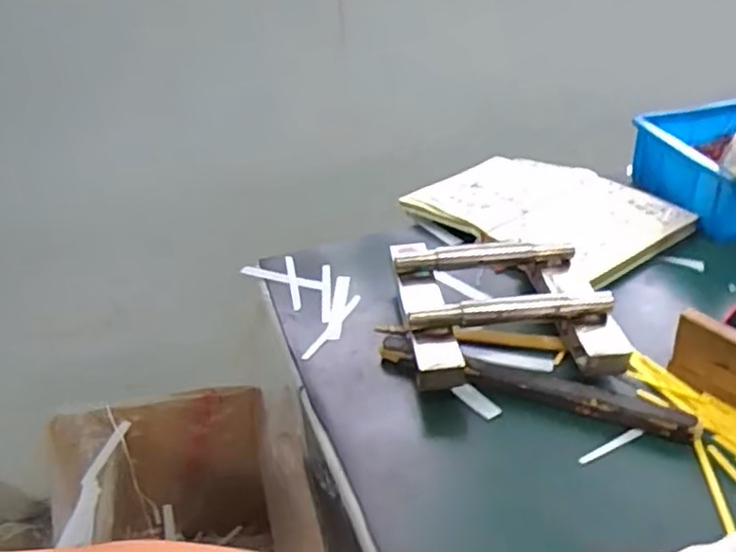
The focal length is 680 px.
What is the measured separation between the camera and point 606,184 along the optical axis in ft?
2.72

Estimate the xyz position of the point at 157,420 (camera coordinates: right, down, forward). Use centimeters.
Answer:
(-32.4, 22.2, 103.8)

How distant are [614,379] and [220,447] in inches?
26.96

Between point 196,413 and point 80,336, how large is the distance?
31.3cm

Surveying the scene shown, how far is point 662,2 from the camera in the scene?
71.67 inches

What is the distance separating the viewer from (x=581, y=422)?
0.55 meters

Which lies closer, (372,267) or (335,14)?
(372,267)

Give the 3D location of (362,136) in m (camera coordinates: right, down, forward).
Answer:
(-0.017, -0.412, 2.009)

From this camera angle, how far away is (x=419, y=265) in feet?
2.14

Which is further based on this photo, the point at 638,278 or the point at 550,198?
the point at 550,198

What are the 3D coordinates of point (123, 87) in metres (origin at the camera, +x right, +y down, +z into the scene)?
(-0.627, -0.483, 1.728)

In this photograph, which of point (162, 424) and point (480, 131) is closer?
point (162, 424)

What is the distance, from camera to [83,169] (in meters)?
1.74

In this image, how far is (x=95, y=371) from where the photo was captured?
1198 mm

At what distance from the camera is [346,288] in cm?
71.8

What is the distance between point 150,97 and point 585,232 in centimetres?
136.5

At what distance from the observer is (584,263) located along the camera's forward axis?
2.310ft

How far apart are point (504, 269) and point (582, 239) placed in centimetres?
9.1

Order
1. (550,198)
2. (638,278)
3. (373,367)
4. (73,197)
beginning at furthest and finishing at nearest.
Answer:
1. (73,197)
2. (550,198)
3. (638,278)
4. (373,367)

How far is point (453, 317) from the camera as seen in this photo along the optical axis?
58.6cm

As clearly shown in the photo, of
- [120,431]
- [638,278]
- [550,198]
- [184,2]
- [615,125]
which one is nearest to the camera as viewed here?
[638,278]

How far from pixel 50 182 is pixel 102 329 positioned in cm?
71.5

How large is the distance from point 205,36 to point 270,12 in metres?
0.16
